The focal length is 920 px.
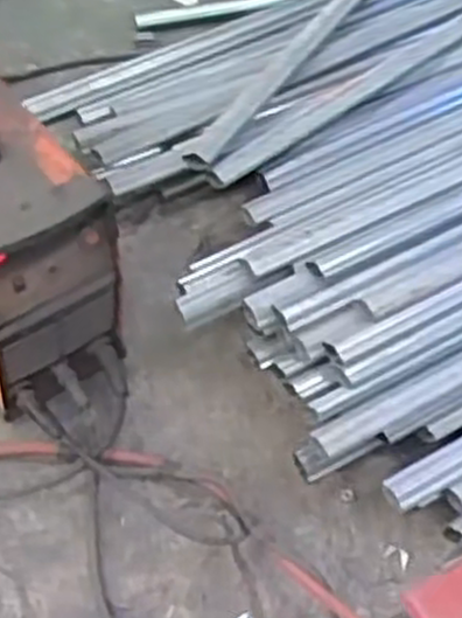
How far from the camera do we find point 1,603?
1.11 metres

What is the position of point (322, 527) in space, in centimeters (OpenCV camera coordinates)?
(12.7, 30.1, 125.6)

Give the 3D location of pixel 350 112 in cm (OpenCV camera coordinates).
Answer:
(19.8, -32.2, 159.0)

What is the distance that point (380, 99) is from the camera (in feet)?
5.29

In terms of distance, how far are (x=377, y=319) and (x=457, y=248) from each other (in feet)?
0.57

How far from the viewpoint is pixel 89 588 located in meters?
1.14

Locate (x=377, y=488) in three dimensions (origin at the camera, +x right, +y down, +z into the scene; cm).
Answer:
(20.6, 25.3, 128.8)

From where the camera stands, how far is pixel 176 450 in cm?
126.7

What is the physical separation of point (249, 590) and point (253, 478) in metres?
0.16

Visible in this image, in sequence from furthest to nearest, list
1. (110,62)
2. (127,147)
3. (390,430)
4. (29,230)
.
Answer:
(110,62)
(127,147)
(390,430)
(29,230)

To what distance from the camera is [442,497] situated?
122.2cm

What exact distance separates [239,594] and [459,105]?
919 mm

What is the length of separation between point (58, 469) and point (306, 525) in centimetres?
34.3

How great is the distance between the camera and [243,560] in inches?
46.57

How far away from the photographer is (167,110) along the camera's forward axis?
1607 mm

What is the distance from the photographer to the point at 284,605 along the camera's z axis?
1141 millimetres

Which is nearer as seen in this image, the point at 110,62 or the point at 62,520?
the point at 62,520

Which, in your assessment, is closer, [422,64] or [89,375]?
[89,375]

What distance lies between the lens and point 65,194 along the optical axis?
113.8cm

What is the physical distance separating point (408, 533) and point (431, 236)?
41.1 cm

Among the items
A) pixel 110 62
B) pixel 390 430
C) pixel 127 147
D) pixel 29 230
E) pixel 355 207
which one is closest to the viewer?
pixel 29 230

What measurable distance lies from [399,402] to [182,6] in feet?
3.22
